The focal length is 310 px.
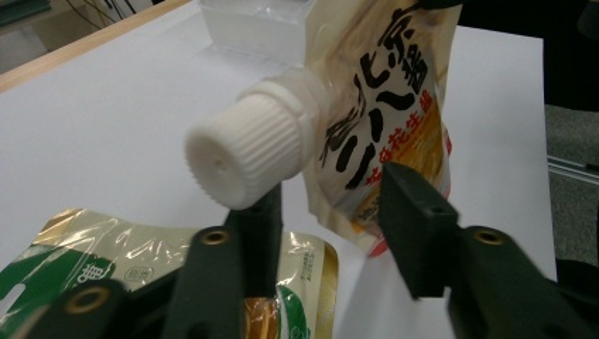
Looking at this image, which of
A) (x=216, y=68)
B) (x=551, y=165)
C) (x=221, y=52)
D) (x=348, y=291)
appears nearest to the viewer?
(x=348, y=291)

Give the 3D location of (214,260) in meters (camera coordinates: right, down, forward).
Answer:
(-0.018, 0.019, 0.063)

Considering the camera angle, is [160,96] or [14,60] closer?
[160,96]

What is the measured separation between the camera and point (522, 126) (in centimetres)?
26.9

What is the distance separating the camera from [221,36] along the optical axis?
358 mm

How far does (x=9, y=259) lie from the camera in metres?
0.189

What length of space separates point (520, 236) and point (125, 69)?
400 millimetres

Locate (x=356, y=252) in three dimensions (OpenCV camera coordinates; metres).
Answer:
(0.035, 0.051, 0.190)

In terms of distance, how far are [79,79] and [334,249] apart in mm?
328

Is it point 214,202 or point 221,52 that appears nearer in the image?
point 214,202

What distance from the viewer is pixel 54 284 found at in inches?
6.50

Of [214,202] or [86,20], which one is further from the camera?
[86,20]

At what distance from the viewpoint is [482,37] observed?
1.265 feet

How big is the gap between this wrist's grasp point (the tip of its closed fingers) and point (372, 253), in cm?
9.1

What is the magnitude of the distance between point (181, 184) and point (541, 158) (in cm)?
28.2

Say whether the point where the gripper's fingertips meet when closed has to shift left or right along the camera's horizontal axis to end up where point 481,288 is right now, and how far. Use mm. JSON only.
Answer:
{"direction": "right", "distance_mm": 27}

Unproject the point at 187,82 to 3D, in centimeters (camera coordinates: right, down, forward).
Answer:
(-11.9, -9.2, 32.3)

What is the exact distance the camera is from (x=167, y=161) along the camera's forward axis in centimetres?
24.4

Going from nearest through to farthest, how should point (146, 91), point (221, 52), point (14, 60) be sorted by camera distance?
1. point (146, 91)
2. point (221, 52)
3. point (14, 60)

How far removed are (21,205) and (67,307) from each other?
0.225 meters

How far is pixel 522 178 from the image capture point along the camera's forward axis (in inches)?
9.01

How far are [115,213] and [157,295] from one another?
0.174m

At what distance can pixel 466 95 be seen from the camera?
0.988 feet

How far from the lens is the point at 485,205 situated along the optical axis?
0.698 ft

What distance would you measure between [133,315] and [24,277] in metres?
0.153

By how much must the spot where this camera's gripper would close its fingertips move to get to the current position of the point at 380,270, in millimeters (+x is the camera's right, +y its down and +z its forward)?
(39, 53, 69)

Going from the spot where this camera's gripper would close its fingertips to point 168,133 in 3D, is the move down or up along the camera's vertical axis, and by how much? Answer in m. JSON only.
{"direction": "up", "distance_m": 0.039}
